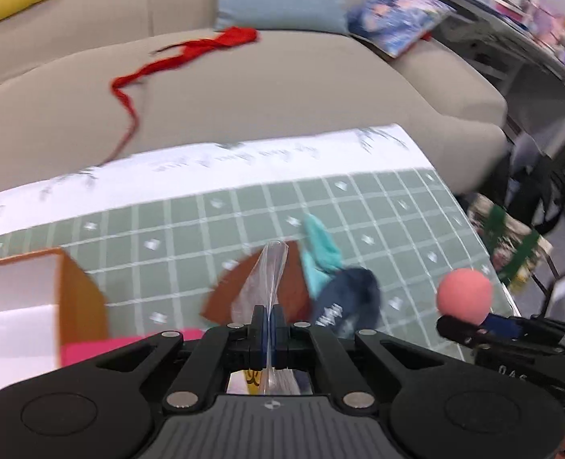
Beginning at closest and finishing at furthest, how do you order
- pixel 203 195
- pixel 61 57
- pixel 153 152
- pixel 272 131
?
pixel 203 195 < pixel 153 152 < pixel 272 131 < pixel 61 57

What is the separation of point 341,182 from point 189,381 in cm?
41.4

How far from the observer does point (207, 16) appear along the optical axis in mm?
794

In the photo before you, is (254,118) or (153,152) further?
(254,118)

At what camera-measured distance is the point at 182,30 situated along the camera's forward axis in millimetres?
800

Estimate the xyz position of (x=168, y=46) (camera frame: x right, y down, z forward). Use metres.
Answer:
(-0.288, -0.475, 0.629)

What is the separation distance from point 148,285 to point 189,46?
58.0 centimetres

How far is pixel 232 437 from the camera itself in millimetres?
46

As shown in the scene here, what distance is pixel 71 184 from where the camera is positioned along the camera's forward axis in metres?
0.386

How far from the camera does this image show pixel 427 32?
76.3 cm

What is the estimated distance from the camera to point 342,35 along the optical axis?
0.826 meters

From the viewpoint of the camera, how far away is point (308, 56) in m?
0.674

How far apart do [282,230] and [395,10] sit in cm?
86.0

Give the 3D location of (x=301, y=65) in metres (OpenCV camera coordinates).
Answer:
(0.047, -0.393, 0.642)

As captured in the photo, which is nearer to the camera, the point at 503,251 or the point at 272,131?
the point at 272,131

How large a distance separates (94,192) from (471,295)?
477mm

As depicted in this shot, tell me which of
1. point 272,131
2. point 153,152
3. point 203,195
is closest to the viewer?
point 203,195

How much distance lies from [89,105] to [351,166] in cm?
54.9

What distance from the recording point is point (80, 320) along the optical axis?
0.712ft

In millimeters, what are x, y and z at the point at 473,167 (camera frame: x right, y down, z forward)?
(554, -183, 731)

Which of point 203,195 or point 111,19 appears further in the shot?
point 111,19

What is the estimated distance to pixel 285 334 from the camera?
0.103 metres

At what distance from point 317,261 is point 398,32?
2.639 ft
